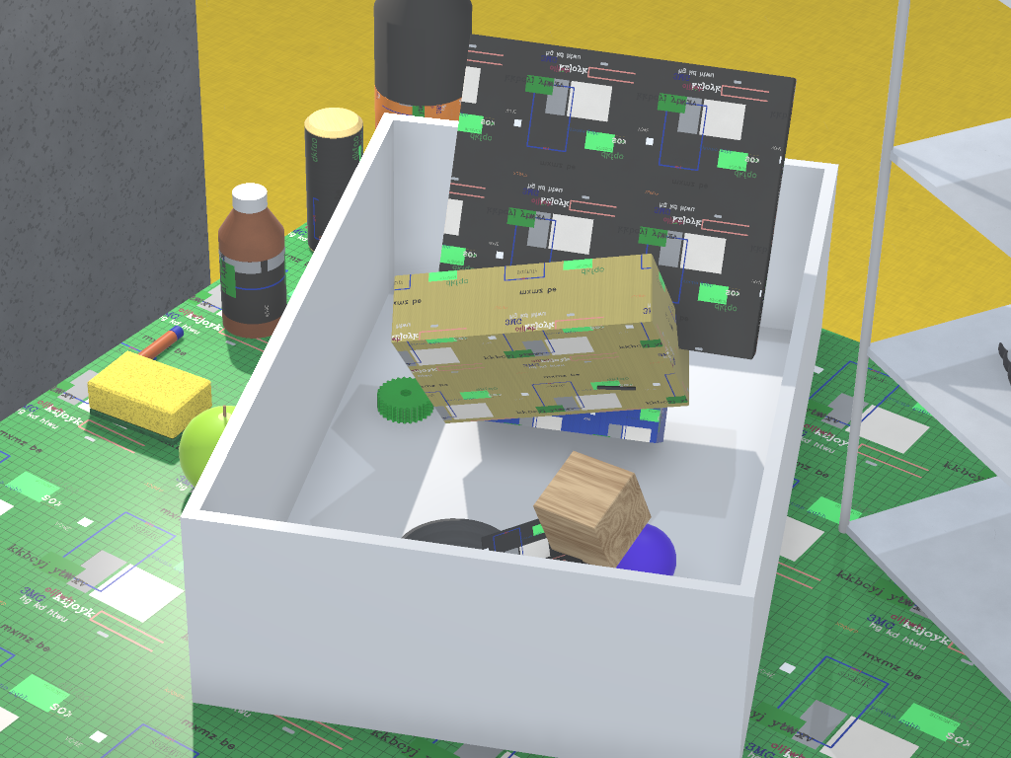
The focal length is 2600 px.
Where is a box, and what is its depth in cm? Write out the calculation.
Location: (623, 175)
Opposite edges: (452, 172), (775, 218)
Apparent size = sqrt((775 - 452)^2 + (218 - 172)^2) = 326 px
Real size ≈ 25.8 cm
Distance from the camera = focal length * real size / apparent size = 2600 * 25.8 / 326 = 205.8 cm
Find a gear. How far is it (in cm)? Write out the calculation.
Location: (403, 401)
Opposite edges: (377, 400), (429, 400)
Apparent size = 429 - 377 = 52 px
Real size ≈ 4.4 cm
Distance from the camera = focal length * real size / apparent size = 2600 * 4.4 / 52 = 220.0 cm
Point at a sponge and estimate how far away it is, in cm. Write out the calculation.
Location: (148, 397)
Opposite edges: (95, 376), (197, 415)
Apparent size = sqrt((197 - 95)^2 + (415 - 376)^2) = 109 px
Real size ≈ 9.3 cm
Distance from the camera = focal length * real size / apparent size = 2600 * 9.3 / 109 = 221.8 cm
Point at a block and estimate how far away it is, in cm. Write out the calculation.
Location: (592, 510)
Opposite edges: (551, 481), (634, 540)
Apparent size = sqrt((634 - 551)^2 + (540 - 481)^2) = 102 px
Real size ≈ 7.6 cm
Distance from the camera = focal length * real size / apparent size = 2600 * 7.6 / 102 = 193.7 cm
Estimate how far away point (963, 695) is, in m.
1.919
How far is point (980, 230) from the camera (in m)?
1.801
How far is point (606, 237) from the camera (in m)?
2.053
